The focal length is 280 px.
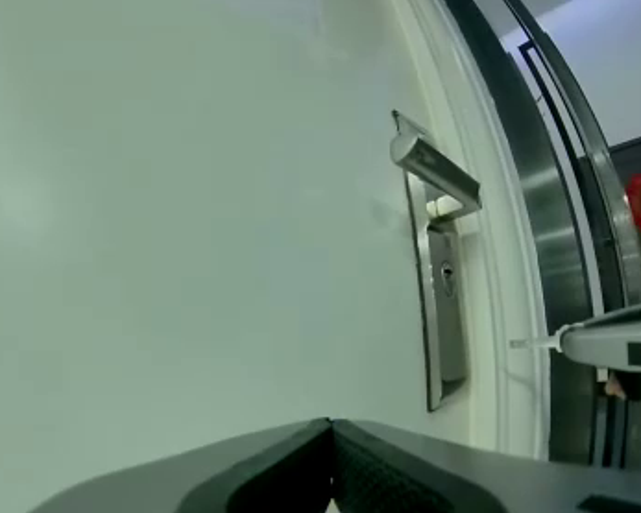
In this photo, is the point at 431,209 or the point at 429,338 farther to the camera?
the point at 431,209

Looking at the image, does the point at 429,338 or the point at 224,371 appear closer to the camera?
the point at 224,371

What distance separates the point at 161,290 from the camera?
0.452ft

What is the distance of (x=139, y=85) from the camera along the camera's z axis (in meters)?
0.153

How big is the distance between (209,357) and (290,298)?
6.3 centimetres

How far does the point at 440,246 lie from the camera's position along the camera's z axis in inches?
11.04

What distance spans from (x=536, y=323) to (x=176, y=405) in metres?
0.408

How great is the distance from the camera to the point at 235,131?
0.614 feet

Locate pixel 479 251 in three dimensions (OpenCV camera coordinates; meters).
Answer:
(0.194, -0.008, 0.312)

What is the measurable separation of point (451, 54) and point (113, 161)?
0.544m

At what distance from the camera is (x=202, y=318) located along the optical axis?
14.6 centimetres

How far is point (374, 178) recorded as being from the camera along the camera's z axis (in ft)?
0.858

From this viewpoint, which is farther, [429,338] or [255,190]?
[429,338]

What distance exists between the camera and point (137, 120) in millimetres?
149

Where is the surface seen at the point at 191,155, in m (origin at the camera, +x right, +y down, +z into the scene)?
(-0.082, -0.064, 0.165)

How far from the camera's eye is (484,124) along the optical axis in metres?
0.377

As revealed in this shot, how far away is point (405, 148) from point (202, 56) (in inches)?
6.71

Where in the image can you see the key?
(531, 344)
